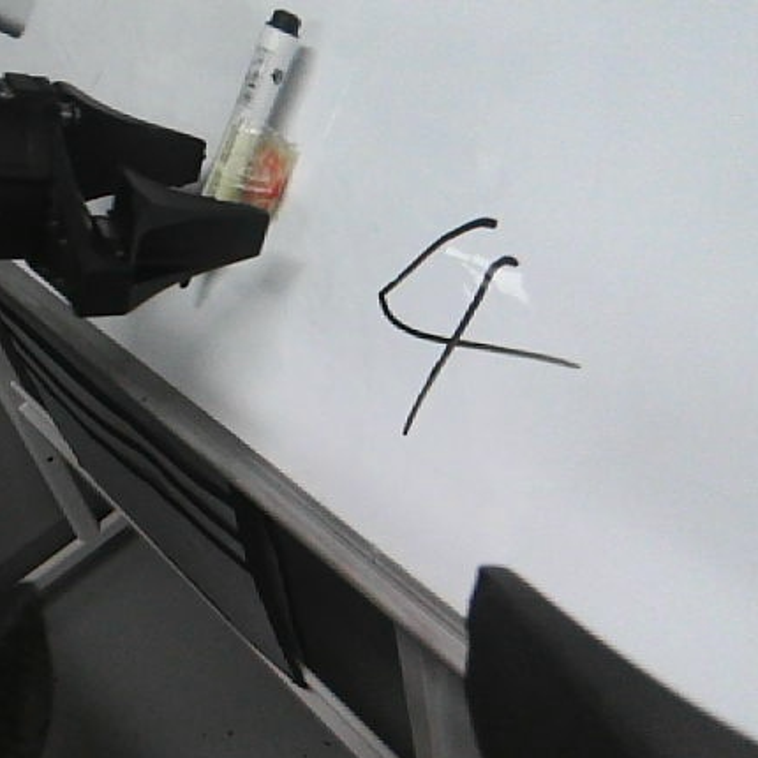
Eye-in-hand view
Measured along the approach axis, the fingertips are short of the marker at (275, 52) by 0.30 metres.
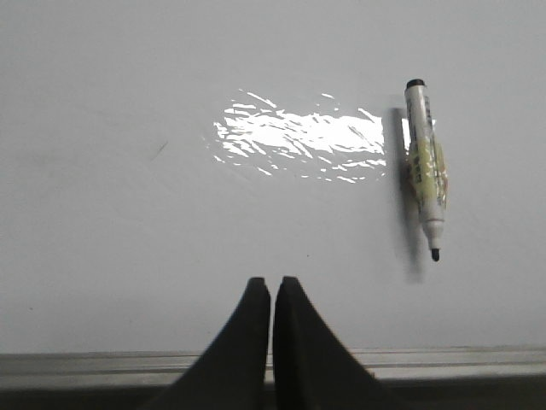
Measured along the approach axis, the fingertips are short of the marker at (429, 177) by 0.16 metres.
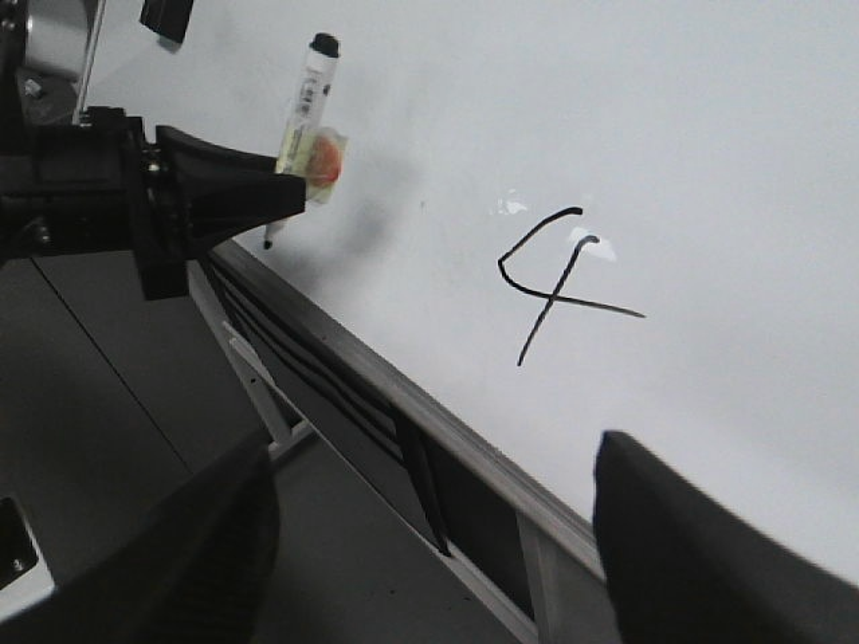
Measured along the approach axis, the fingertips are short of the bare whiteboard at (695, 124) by 0.20 metres.
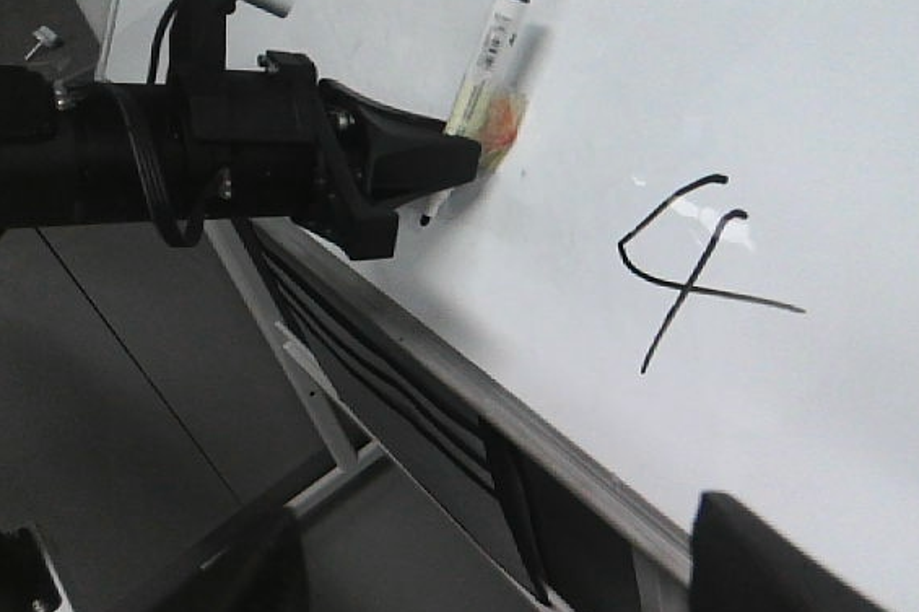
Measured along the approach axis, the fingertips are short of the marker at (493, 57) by 0.30 metres.
